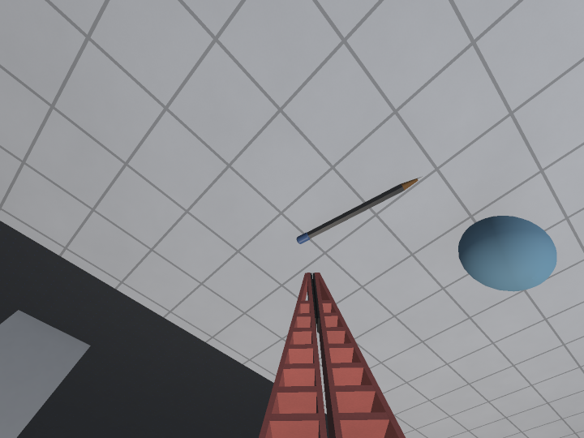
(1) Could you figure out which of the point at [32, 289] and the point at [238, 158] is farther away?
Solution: The point at [32, 289].
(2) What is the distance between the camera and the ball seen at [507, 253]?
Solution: About 166 mm.
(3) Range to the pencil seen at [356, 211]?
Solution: About 199 mm.
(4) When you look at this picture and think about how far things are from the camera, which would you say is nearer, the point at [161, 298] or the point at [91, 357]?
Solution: The point at [161, 298].
